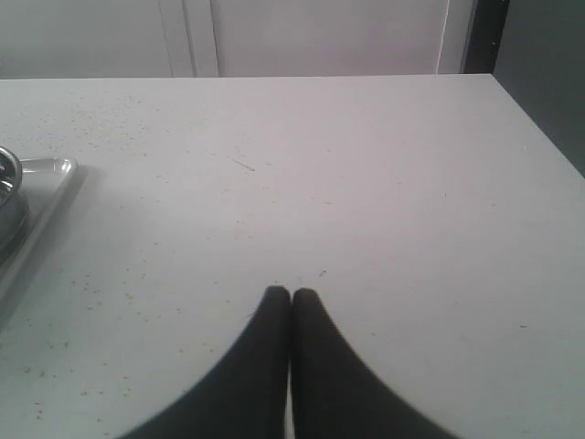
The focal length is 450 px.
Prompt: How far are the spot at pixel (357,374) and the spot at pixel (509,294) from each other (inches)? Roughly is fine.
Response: 12 in

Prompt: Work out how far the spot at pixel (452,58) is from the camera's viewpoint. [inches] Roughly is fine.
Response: 33 in

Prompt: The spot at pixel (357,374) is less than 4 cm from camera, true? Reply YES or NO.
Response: NO

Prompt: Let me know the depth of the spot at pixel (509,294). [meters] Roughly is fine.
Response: 0.34 m

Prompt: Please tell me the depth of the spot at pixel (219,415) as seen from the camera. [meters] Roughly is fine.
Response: 0.06 m

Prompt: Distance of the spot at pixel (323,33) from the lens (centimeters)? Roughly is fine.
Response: 80 cm

